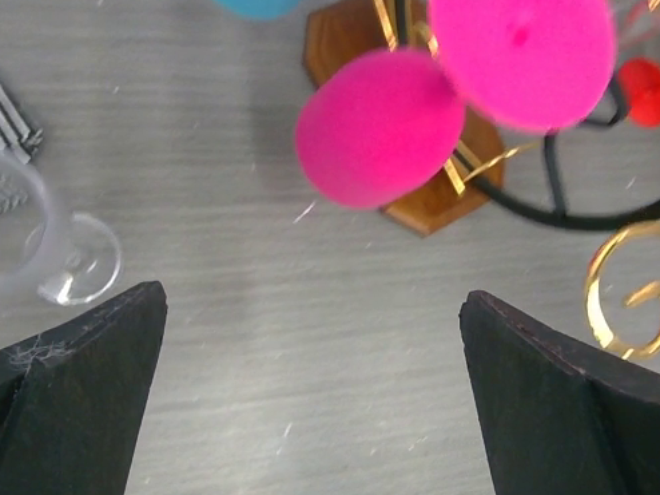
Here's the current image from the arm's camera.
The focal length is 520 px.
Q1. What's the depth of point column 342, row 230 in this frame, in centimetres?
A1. 44.0

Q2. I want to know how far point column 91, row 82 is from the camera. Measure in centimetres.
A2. 39.4

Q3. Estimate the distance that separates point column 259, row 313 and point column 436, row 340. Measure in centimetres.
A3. 15.5

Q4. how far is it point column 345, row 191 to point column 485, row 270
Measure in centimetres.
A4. 22.1

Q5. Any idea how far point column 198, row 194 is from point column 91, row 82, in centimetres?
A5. 11.8

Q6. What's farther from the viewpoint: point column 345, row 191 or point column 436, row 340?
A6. point column 436, row 340

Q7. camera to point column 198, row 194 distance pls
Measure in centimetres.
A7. 40.9

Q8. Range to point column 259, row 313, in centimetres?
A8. 41.5

